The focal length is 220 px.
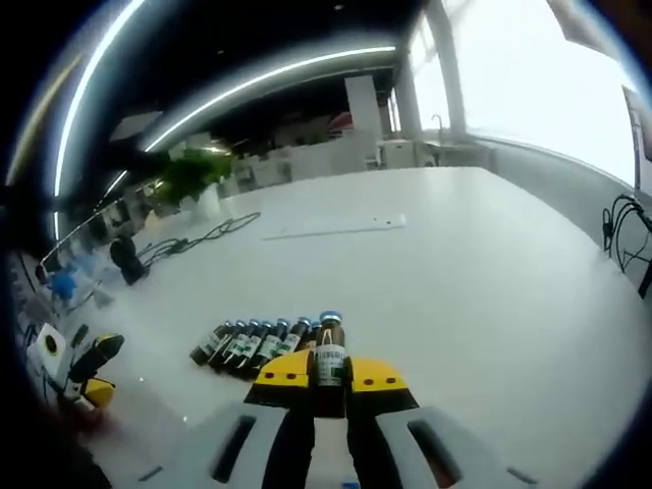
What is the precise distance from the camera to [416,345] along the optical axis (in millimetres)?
177

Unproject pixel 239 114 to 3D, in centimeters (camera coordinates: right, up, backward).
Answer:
(-221.3, 309.6, -382.3)

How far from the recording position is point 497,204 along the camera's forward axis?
41.0 centimetres

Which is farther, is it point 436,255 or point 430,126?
point 430,126

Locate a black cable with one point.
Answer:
(199, 237)

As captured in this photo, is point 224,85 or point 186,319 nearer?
point 186,319

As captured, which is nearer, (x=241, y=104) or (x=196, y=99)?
(x=196, y=99)

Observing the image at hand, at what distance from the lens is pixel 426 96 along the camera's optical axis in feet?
7.943

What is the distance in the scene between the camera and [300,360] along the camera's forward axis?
0.092 m

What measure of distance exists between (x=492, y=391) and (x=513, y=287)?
0.470 ft

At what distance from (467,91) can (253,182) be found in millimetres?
4264

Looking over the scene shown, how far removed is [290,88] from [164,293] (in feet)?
16.384

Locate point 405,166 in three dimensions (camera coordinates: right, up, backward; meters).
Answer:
(0.838, 1.022, -2.391)

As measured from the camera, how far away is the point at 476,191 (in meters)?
0.504

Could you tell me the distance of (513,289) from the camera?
19.5 centimetres

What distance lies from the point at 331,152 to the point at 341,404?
1366 millimetres

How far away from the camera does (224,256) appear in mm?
425

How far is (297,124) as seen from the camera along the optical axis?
13.604 feet
